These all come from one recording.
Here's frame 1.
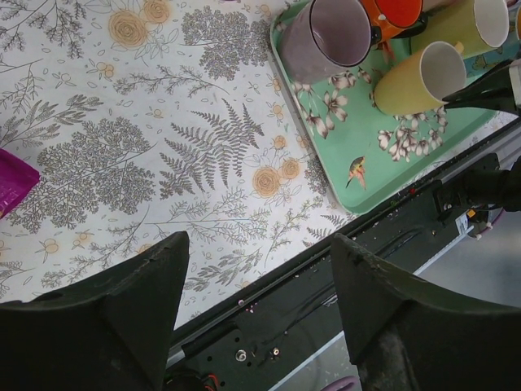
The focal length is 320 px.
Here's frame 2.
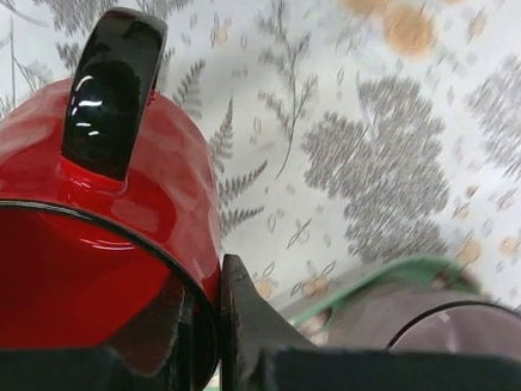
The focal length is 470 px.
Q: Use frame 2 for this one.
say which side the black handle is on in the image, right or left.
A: Left
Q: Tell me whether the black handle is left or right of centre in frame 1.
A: Right
